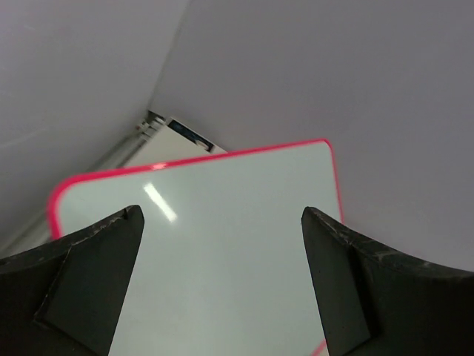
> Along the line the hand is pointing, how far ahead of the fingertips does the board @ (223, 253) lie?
2.1 in
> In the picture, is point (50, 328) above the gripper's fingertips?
no
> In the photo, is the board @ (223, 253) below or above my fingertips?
below
